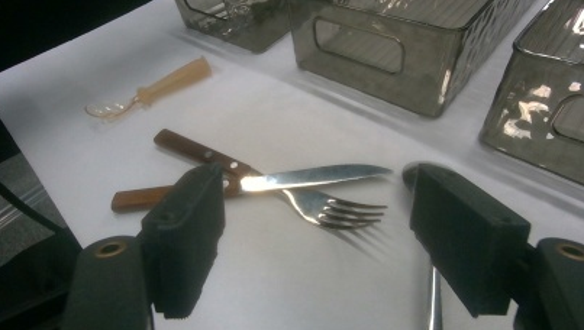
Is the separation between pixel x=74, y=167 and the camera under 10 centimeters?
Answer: Nope.
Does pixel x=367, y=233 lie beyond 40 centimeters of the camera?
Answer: Nope.
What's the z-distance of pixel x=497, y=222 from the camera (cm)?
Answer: Approximately 6.7 centimeters.
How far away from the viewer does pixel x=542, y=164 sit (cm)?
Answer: Looks like 20.3 centimeters.
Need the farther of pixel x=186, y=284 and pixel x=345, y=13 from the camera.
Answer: It's pixel x=345, y=13.
